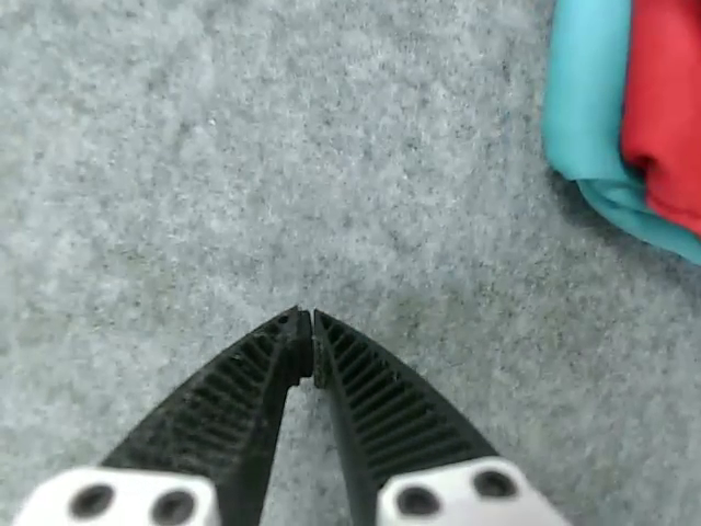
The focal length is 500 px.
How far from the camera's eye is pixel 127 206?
13.5cm

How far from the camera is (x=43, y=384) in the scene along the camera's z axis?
0.429 feet

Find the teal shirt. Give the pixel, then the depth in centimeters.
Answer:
(587, 99), 12.8 centimeters

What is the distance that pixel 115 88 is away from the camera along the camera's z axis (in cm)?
13.6

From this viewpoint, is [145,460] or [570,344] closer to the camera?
[145,460]

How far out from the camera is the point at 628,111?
0.403ft

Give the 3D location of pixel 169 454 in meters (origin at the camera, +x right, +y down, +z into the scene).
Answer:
(-0.030, 0.033, 0.085)

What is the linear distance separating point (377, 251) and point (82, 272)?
8.0 cm

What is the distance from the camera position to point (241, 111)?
13.9cm

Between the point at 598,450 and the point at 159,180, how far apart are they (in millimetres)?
144

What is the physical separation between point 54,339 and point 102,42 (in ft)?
0.267

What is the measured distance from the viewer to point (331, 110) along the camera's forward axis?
14.1 centimetres

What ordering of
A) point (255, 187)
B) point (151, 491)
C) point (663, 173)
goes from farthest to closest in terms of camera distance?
point (255, 187) → point (663, 173) → point (151, 491)

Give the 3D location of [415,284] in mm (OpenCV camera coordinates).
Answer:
(20, 8, 140)

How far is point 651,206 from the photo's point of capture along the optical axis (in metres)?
0.125

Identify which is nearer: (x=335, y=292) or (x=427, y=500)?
(x=427, y=500)

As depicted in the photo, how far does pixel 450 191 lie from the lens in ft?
0.467

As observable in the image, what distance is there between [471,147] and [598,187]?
0.035 meters
